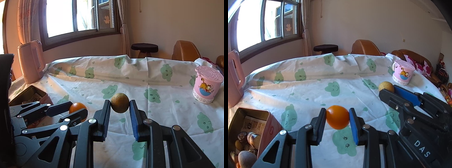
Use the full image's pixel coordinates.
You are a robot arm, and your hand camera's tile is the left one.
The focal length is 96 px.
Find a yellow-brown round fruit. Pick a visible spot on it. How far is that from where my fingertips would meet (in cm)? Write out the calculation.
Where the fingertips would meet: at (119, 104), depth ≈ 12.9 cm
Yellow-brown round fruit: at (119, 102), depth ≈ 11.4 cm
Forward = object depth - fingertip depth = 11.4 - 12.9 = -1.5 cm
Right of the fingertips ≈ 0.0 cm
Down from the fingertips ≈ -0.6 cm
Distance = √(forward² + right² + down²) = √((-1.5)² + 0.0² + (-0.6)²) = 1.6 cm
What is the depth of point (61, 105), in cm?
13.9
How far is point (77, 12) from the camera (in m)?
1.172
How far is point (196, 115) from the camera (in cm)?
16.3
